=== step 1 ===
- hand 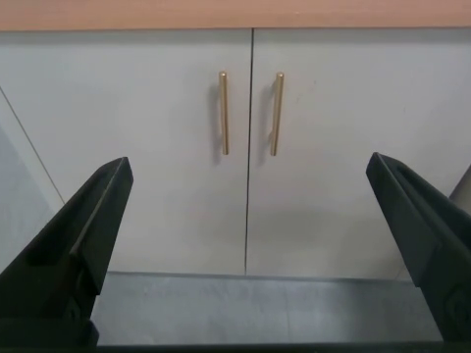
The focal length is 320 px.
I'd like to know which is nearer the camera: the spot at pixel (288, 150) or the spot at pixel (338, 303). The spot at pixel (288, 150).
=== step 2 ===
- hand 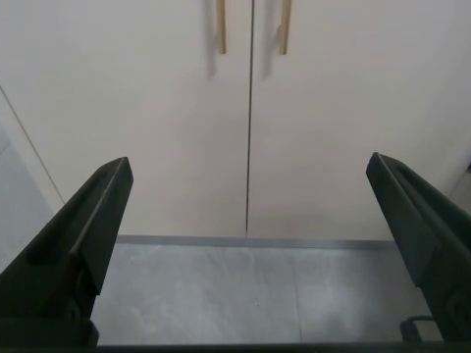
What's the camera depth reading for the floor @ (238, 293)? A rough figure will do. 789 millimeters.
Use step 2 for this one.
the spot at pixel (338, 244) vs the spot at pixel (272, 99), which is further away The spot at pixel (338, 244).
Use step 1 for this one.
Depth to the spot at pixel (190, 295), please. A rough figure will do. 964 millimeters.
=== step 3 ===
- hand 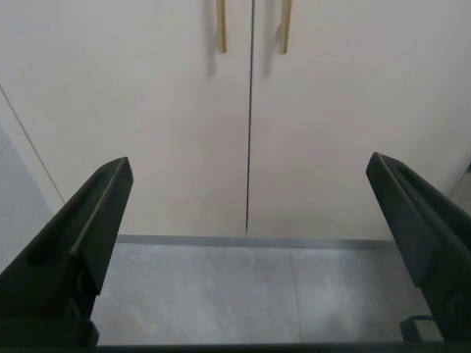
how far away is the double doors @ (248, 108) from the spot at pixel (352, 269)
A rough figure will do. 550 millimeters.
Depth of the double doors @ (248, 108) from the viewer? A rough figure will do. 513 millimeters.
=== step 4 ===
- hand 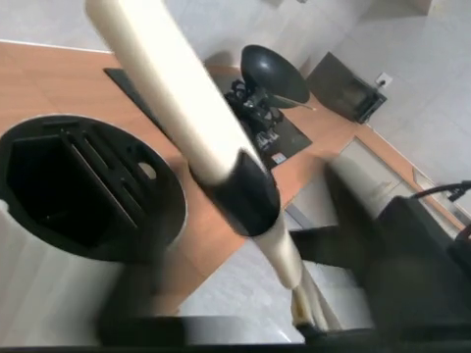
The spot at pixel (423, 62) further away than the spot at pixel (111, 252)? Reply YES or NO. YES.
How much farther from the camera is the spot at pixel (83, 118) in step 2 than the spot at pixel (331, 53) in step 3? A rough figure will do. 85 millimeters.
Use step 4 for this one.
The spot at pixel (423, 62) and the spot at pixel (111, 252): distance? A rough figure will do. 1890 millimeters.
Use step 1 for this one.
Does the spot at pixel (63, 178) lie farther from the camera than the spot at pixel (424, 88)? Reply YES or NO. YES.
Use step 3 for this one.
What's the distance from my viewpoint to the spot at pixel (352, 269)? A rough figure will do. 829 millimeters.
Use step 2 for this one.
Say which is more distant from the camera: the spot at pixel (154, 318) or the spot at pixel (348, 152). The spot at pixel (154, 318).
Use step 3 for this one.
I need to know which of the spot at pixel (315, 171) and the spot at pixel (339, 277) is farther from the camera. The spot at pixel (339, 277).
